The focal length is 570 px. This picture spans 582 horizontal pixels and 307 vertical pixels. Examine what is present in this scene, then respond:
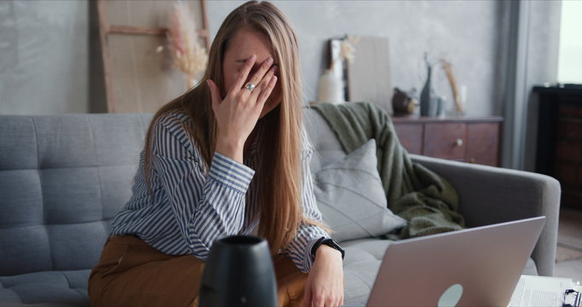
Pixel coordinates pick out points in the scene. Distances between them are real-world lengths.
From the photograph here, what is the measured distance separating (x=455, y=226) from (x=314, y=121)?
74cm

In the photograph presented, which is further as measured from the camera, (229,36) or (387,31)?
(387,31)

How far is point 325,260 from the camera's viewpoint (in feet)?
3.71

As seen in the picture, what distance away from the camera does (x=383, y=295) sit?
0.81 m

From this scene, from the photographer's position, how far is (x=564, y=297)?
1.14m

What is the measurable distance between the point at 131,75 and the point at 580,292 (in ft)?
7.60

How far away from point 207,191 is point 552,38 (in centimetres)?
419

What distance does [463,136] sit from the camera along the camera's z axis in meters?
3.63

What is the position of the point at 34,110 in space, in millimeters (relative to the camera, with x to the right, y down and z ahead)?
(-1244, -209, 2742)

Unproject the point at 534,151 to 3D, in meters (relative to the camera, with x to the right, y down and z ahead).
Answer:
(1.98, -0.02, 4.59)

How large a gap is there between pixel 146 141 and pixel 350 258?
0.88 meters

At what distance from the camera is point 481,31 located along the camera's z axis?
14.3 feet

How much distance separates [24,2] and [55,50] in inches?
10.2

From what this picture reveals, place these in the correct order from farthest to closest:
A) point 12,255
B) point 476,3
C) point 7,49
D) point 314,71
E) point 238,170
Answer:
point 476,3 → point 314,71 → point 7,49 → point 12,255 → point 238,170

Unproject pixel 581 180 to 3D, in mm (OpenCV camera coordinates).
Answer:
(2203, 203, 4285)

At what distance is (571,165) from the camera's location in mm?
4363

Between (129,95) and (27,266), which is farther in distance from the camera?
(129,95)

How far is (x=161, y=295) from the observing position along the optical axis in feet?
3.69

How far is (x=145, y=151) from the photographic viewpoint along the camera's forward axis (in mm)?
1348

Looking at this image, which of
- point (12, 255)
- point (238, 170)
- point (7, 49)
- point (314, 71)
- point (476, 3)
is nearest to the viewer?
point (238, 170)

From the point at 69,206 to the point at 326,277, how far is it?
3.47 ft

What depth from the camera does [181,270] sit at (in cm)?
113

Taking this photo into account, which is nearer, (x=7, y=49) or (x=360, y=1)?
(x=7, y=49)
